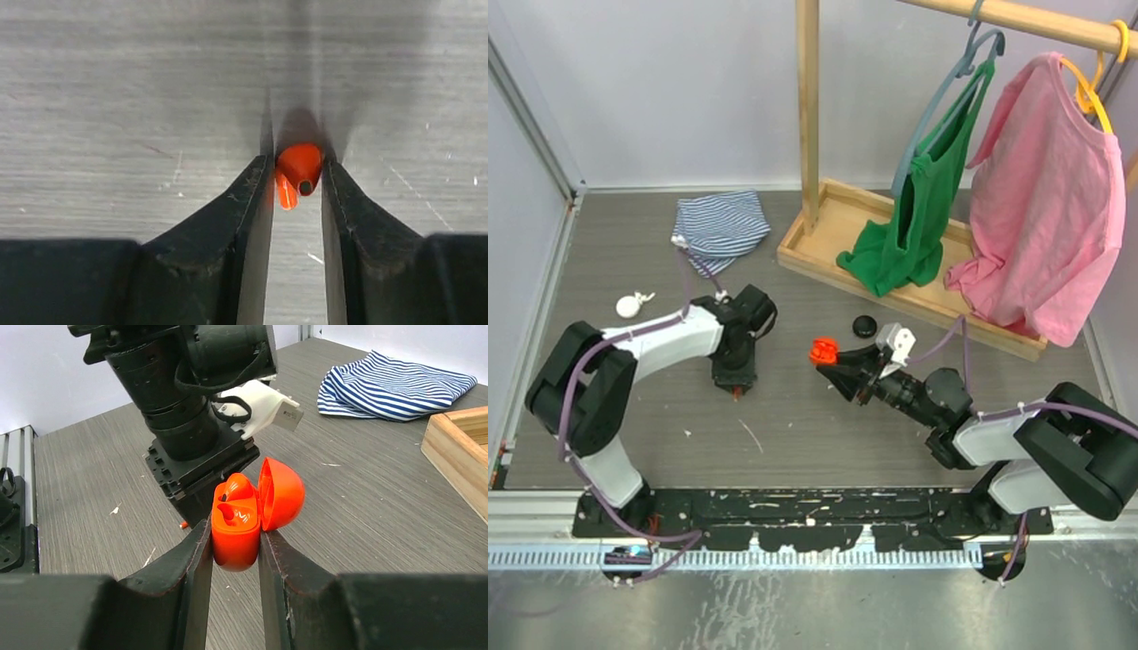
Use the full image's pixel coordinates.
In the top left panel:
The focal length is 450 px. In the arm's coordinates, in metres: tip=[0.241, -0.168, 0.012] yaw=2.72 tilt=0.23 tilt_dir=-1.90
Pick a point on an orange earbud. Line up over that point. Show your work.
Orange earbud: pixel (301, 166)
Where the gripper would land: (294, 167)
Gap right in the image ≈ 0.003 m
Gap up in the image ≈ 0.006 m
Image right, in the arm's axes = (cos(yaw), sin(yaw)) = (cos(2.72), sin(2.72)) = (-0.912, 0.409)
Image up, in the arm's axes = (-sin(yaw), cos(yaw)) = (-0.409, -0.912)
Move = gap right × image right + gap up × image up = 0.003 × (-0.912, 0.409) + 0.006 × (-0.409, -0.912) = (-0.005, -0.004) m
Target = tip + move = (0.241, -0.168) + (-0.005, -0.004) = (0.236, -0.172) m
Distance to move = √((-0.005)² + (-0.004)²) = 0.006 m
Lined up already (within 0.02 m)? 0.006 < 0.02, so yes
